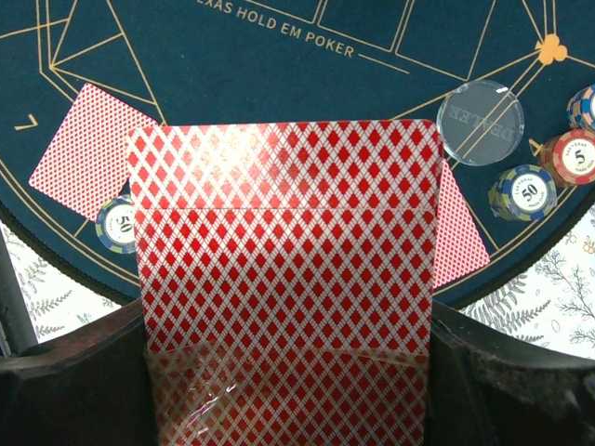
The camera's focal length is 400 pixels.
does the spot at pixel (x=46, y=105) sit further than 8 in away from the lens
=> yes
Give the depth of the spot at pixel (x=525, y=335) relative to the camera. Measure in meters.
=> 0.312 m
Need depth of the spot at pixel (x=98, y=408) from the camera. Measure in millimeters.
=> 67 mm
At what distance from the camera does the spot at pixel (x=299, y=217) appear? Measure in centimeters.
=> 8.2 cm
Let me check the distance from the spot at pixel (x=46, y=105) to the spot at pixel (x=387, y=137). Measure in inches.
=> 12.1 in
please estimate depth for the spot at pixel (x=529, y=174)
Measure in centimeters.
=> 29.0 cm
